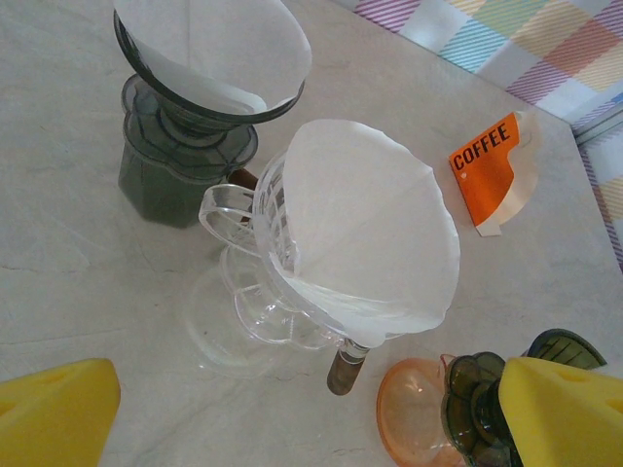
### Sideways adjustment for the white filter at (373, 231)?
Should be 0.033 m to the right.

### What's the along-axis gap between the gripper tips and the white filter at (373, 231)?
Still 0.106 m.

